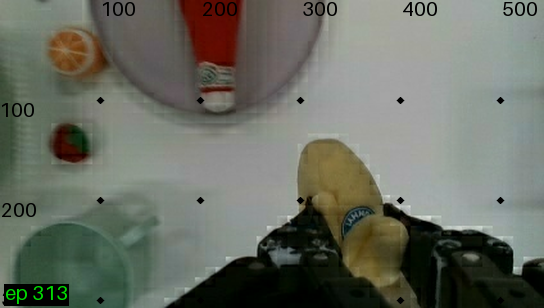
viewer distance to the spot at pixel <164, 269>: 43.3 cm
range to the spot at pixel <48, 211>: 44.1 cm
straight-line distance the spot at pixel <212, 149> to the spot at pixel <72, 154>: 15.6 cm
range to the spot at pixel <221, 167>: 42.5 cm
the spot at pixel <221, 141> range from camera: 42.5 cm
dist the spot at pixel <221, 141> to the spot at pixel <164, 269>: 15.4 cm
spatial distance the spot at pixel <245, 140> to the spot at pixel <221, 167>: 3.9 cm
